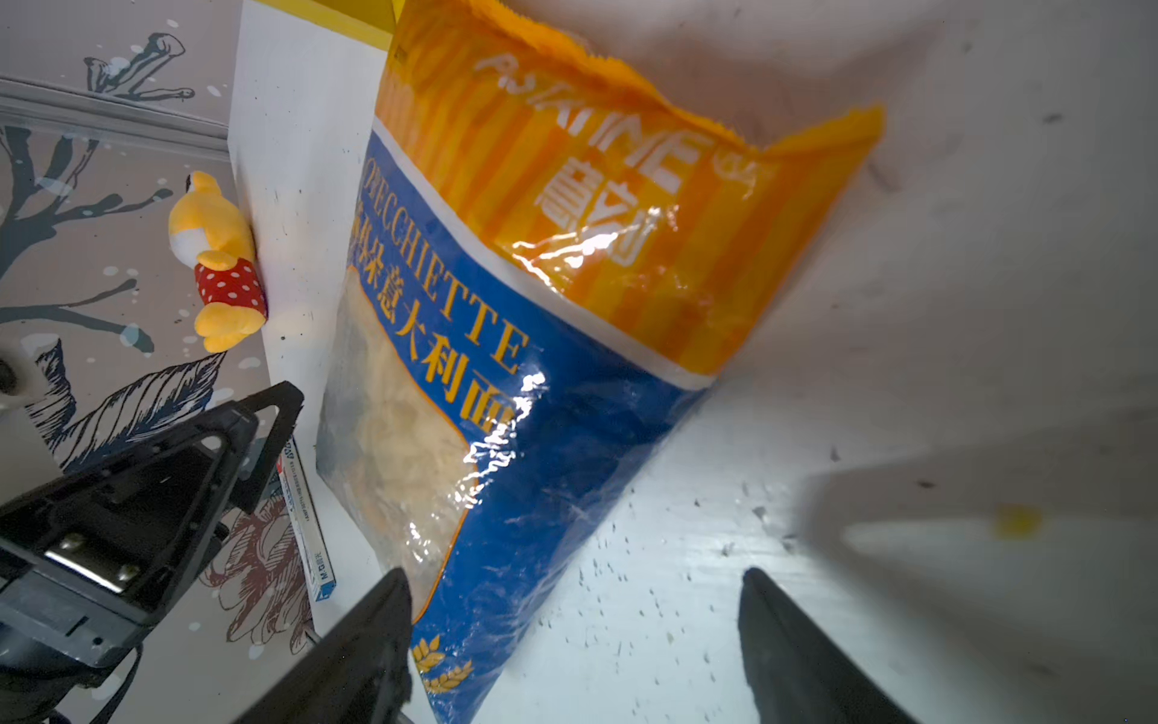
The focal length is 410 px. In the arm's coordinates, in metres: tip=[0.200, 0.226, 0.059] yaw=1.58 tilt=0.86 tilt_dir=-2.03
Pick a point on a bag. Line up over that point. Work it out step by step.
Bag: at (576, 239)
Spot straight below the gripper: (682, 514)
Error right in the image ≈ -0.002 m
Error up in the image ≈ 0.074 m
Image right, in the arm's axes = (cos(yaw), sin(yaw)) = (cos(1.58), sin(1.58)) = (-0.009, 1.000)
Image up, in the arm's axes = (-sin(yaw), cos(yaw)) = (-1.000, -0.009)
Move = error right · image right + error up · image up = -0.002 · (-0.009, 1.000) + 0.074 · (-1.000, -0.009) = (-0.074, -0.003) m
Target = tip + move = (0.200, 0.226) + (-0.074, -0.003) = (0.126, 0.223) m
Length of the move = √((-0.074)² + (-0.003)²) = 0.074 m
Lined up to begin with (within 0.02 m)? 0.074 ≥ 0.02, so no
